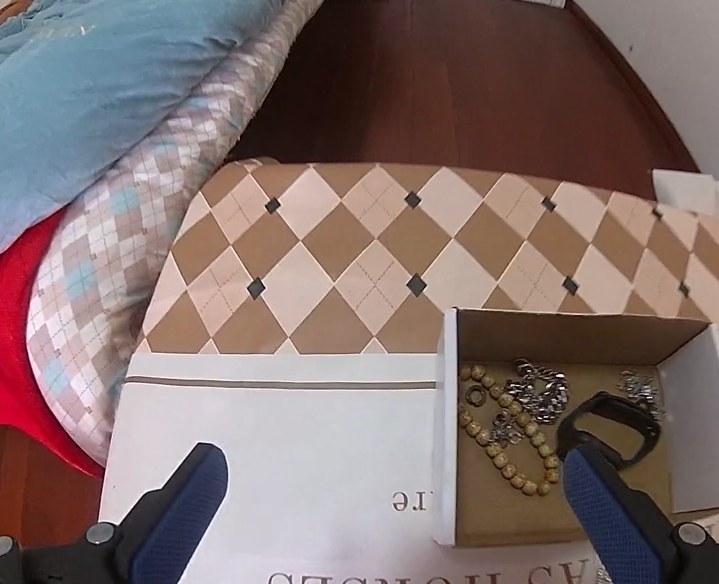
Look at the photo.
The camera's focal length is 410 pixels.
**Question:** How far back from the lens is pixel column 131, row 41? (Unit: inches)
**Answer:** 12.5 inches.

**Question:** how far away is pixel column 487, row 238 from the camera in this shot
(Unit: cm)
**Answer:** 31.6 centimetres.

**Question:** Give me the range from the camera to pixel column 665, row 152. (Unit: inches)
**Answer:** 40.3 inches.

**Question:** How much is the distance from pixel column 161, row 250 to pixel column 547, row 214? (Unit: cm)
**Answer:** 36.4 centimetres.

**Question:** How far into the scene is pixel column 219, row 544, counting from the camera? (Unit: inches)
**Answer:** 8.5 inches.

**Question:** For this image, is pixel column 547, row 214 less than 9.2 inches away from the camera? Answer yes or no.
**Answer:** No.

